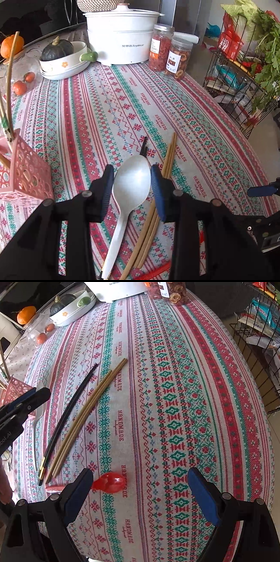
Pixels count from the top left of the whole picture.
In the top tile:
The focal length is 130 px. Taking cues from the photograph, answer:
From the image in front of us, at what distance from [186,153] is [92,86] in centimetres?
26.4

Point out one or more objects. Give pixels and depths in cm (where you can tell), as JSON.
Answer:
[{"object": "pink utensil basket", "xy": [29, 174], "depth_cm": 11.3}, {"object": "white Royalstar cooker", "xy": [120, 34], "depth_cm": 25.9}, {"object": "white spoon", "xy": [132, 185], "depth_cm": 12.6}, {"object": "bamboo chopsticks", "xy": [155, 217]}, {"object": "black chopsticks", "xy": [144, 146], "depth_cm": 22.2}, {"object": "patterned tablecloth", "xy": [99, 103], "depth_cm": 26.8}]

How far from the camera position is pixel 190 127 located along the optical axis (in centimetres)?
25.8

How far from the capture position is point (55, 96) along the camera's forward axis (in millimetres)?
266

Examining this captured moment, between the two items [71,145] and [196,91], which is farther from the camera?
[196,91]

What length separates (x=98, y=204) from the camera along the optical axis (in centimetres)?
6.8

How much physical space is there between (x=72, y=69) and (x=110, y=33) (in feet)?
0.466

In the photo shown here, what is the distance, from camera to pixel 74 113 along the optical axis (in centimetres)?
24.7

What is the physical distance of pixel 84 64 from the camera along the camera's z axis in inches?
11.98

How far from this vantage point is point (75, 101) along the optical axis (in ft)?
0.872

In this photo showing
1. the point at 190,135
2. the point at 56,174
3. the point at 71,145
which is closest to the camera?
the point at 56,174

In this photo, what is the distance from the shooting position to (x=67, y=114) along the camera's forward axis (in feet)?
0.800

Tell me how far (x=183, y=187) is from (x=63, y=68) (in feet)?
1.249

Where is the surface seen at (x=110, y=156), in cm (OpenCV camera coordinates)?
(-4.7, 2.6, 20.9)

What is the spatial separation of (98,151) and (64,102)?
0.153 meters

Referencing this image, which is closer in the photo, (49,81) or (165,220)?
(165,220)

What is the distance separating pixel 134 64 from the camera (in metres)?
0.370

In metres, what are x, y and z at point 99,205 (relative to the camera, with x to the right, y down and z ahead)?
(-0.023, 0.038, 0.068)
